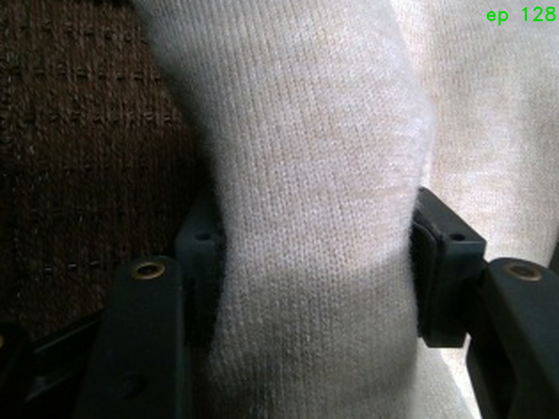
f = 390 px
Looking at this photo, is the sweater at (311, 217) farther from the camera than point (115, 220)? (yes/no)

No

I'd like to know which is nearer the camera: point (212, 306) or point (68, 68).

point (212, 306)

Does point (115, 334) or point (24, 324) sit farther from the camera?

point (24, 324)

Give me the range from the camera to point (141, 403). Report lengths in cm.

5

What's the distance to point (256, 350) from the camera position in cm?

7

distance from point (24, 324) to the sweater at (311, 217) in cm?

17

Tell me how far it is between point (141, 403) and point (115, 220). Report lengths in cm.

17

